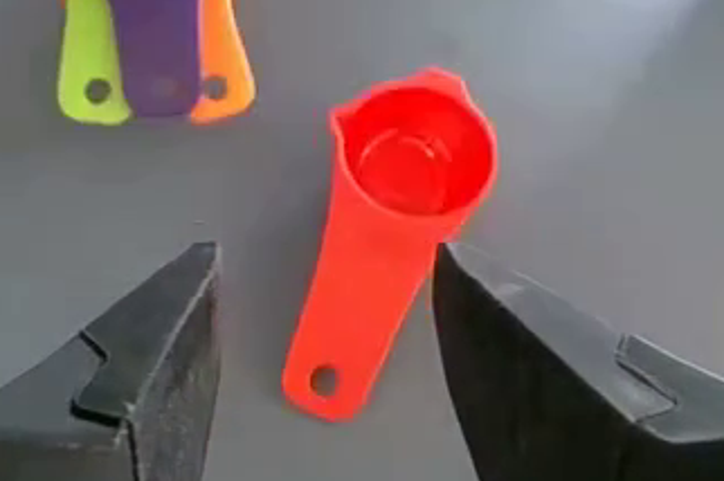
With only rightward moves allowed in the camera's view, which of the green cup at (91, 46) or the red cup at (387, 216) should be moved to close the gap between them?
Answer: the green cup
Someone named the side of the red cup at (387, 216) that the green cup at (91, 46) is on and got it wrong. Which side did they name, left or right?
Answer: right
